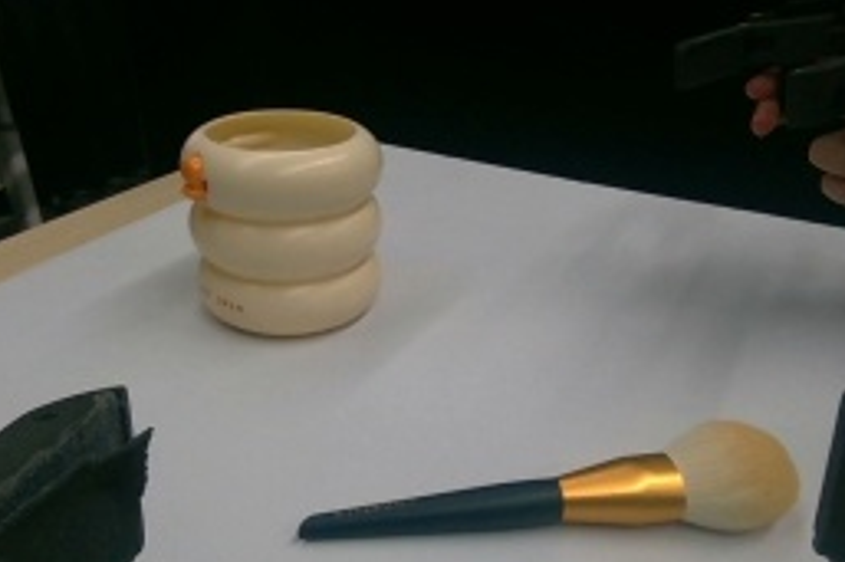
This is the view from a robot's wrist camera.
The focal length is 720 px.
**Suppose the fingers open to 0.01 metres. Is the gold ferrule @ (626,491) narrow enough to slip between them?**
no

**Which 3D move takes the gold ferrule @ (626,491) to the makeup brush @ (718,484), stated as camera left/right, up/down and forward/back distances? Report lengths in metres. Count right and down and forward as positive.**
[0.033, -0.003, -0.005]

